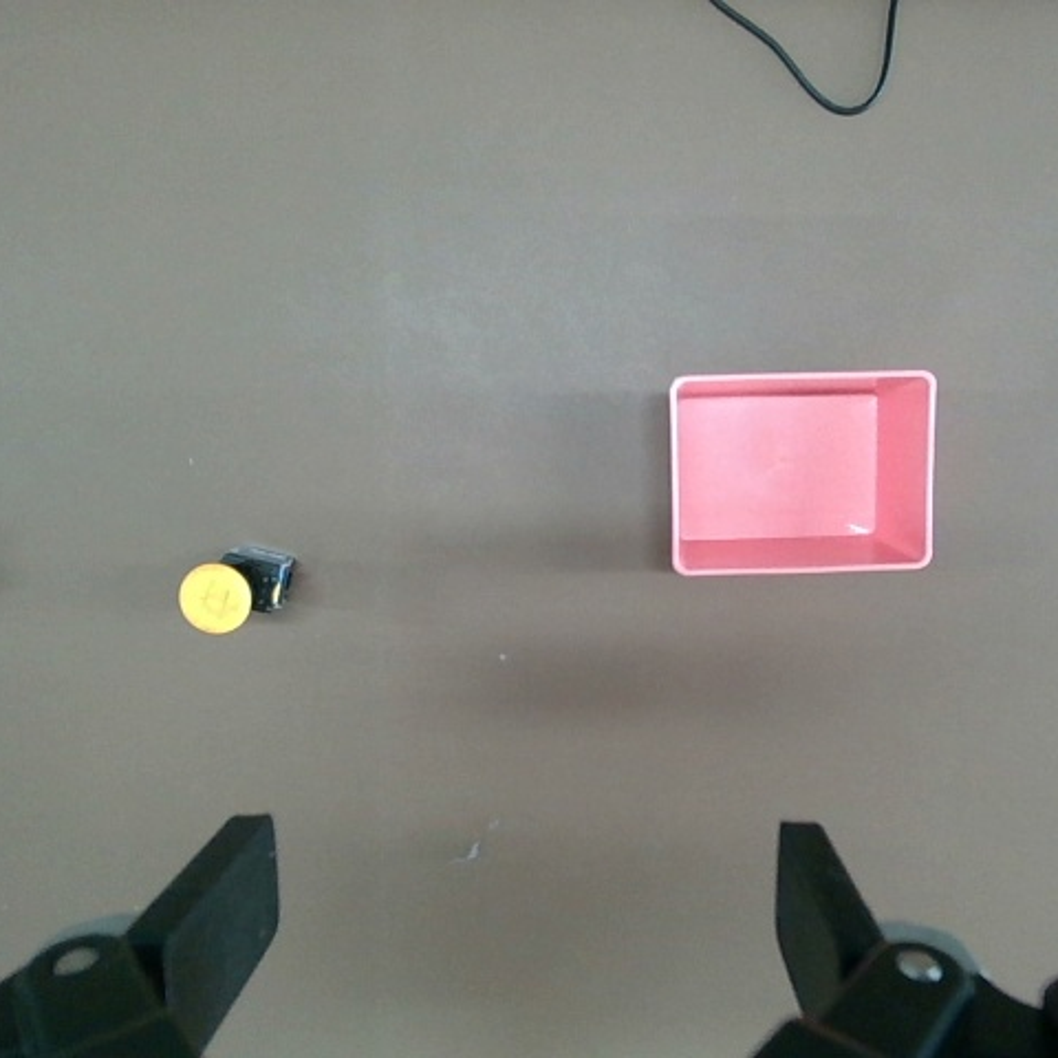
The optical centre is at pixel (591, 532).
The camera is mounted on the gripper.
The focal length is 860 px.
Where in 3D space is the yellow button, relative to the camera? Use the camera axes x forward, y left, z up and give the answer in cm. (46.0, 20.3, -3.5)
